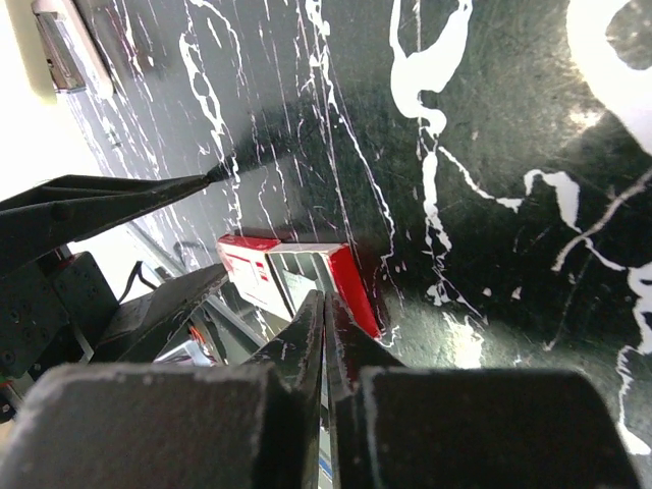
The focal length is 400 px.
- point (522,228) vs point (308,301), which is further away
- point (308,301)
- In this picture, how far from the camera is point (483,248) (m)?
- 0.095 metres
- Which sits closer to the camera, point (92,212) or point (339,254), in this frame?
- point (339,254)
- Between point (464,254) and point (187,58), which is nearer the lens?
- point (464,254)
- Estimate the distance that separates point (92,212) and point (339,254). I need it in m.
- 0.118 metres
